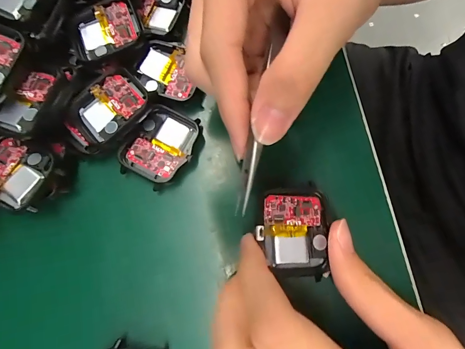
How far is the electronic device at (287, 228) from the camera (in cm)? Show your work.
Edge pixels: (291, 190), (291, 276)
Physical span ≈ 4.3 cm
Apparent span = 276 - 190 = 86 px
Focal length ≈ 290 px
Distance = focal length × physical span / apparent span = 290 × 4.3 / 86 = 14.5 cm
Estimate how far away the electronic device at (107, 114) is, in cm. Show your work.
Edge pixels: (136, 79), (75, 140)
Physical span ≈ 5.0 cm
Apparent span = √((136 - 75)² + (140 - 79)²) = 86 px
Distance = focal length × physical span / apparent span = 290 × 5.0 / 86 = 16.9 cm
